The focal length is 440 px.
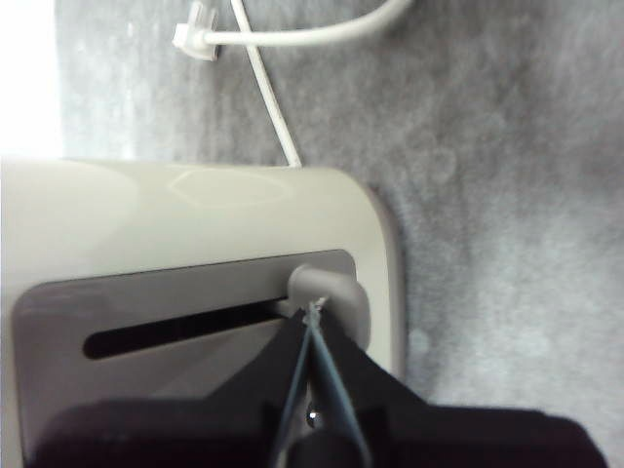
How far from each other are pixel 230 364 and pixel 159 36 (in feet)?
1.304

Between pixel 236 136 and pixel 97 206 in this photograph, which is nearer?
pixel 97 206

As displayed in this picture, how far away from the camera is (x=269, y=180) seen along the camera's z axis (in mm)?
169

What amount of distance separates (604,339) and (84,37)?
759mm

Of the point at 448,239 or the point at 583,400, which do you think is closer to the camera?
the point at 583,400

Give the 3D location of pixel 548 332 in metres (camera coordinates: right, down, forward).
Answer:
(0.083, 0.037, 0.161)

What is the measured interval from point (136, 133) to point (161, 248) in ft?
1.427

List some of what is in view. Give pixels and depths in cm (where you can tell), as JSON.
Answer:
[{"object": "dark grey button", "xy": [329, 292], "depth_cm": 14.2}, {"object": "white cable", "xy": [282, 39]}]

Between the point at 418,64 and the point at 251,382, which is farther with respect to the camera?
the point at 418,64

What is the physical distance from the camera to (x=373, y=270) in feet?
0.580

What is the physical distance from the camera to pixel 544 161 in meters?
0.157

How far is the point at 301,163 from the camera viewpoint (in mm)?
266

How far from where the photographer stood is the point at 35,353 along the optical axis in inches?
4.14

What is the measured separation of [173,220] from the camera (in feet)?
0.439

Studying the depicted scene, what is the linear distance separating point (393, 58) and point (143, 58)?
14.13 inches

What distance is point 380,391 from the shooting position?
0.277 ft

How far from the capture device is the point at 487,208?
17.5 centimetres

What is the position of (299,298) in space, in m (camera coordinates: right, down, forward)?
(-0.007, 0.022, 0.147)
